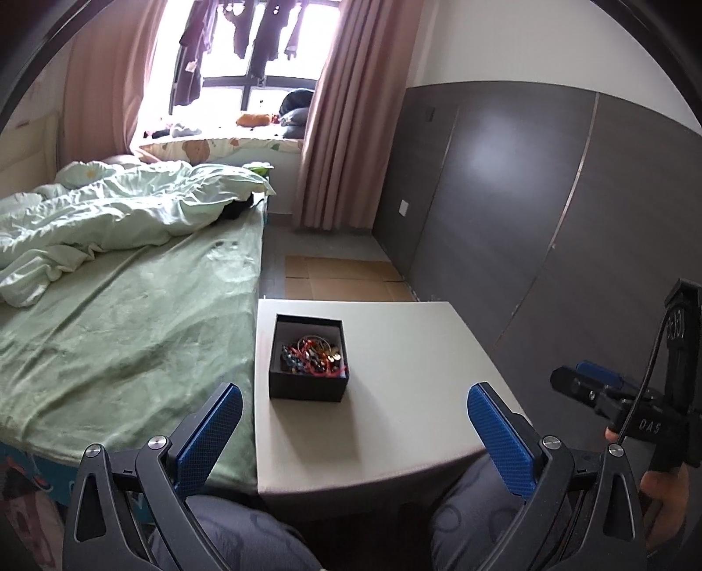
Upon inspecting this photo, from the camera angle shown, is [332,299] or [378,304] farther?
[332,299]

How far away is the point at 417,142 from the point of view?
1332 mm

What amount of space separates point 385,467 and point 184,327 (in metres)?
0.38

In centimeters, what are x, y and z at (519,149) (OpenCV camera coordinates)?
(58.0, -54.3, 68.9)

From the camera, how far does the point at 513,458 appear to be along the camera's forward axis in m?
0.07

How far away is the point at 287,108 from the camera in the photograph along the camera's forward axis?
156.0 cm

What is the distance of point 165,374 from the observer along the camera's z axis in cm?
32.3

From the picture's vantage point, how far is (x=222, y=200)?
2.372 ft

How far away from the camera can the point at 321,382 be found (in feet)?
1.07

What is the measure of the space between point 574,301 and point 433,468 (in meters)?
0.61

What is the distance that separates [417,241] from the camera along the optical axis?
4.573 ft

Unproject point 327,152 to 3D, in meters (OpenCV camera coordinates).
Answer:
(-0.154, -0.947, 1.481)

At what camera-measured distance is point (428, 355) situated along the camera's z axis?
0.47 m

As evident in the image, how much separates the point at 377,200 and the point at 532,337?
4.691 feet

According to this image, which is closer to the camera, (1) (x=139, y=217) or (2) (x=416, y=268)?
(1) (x=139, y=217)

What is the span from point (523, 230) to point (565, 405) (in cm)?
56.2

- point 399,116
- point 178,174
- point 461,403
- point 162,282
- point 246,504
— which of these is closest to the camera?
point 246,504

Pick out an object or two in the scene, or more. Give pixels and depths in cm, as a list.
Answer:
- small black box (306,387): 33.0 cm
- white table (407,351): 47.2 cm
- dark wardrobe wall (505,210): 80.6 cm
- green sheet (123,316): 37.0 cm
